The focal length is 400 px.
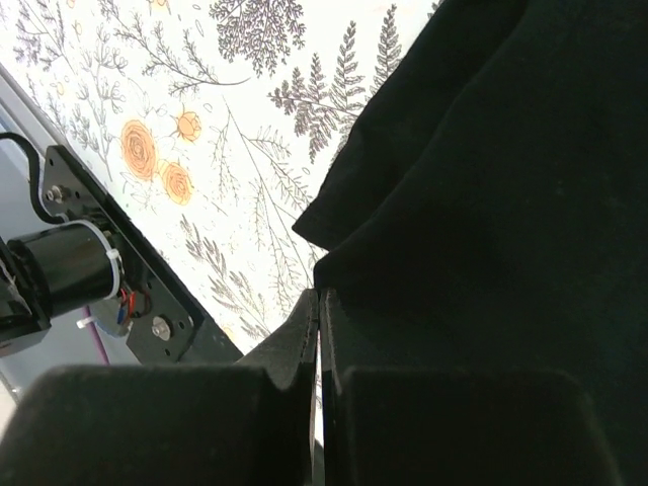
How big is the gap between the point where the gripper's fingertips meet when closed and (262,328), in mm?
108

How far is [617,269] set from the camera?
0.13m

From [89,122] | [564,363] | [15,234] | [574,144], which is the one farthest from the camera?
[15,234]

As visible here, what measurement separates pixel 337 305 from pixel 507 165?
3.05 inches

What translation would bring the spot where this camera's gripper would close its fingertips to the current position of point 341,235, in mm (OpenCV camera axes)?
(9, -25, 35)

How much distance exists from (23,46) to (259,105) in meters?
0.24

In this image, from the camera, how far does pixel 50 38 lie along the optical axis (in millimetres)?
283

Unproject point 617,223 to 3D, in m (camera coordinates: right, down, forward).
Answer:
(0.096, -0.008, 0.129)

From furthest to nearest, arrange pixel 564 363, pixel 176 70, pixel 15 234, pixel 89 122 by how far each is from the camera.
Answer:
pixel 15 234 > pixel 89 122 > pixel 176 70 > pixel 564 363

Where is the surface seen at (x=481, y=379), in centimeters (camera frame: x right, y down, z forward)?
(1.3, 1.1, 3.4)

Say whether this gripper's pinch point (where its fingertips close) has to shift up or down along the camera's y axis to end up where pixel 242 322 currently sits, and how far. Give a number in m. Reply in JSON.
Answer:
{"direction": "down", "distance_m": 0.029}

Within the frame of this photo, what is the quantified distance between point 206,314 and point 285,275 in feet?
0.30

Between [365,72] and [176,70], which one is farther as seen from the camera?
[176,70]

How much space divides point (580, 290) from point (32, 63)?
39.2cm

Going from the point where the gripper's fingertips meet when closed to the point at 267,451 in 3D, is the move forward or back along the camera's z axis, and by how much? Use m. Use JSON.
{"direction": "back", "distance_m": 0.106}

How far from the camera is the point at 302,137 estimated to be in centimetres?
18.9

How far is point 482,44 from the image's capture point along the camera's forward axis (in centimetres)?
13.6

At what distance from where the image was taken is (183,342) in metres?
0.29

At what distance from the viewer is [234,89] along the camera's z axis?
0.20 m

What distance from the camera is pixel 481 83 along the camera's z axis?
0.14 metres

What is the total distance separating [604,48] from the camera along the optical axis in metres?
0.12

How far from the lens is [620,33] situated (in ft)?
0.37

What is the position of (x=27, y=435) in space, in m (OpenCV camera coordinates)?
(-0.023, 0.015, 0.031)

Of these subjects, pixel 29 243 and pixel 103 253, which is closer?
pixel 29 243

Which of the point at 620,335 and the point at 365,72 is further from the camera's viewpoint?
the point at 365,72

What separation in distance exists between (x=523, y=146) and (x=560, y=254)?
0.04m

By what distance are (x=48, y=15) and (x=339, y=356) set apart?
33.2 centimetres
